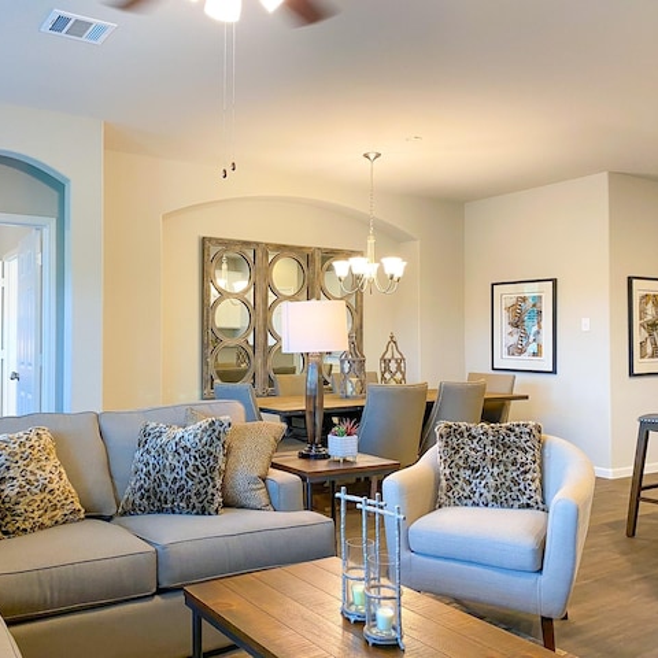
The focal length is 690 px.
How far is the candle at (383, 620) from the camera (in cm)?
177.0
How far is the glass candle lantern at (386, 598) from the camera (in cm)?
179.8
